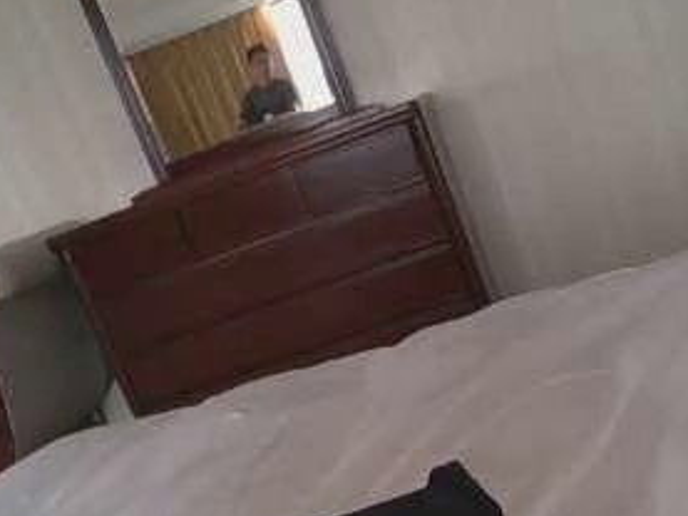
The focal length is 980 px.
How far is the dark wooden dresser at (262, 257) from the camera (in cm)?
294.8
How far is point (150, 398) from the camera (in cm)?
297.1
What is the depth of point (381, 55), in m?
3.13
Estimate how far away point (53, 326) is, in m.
2.95
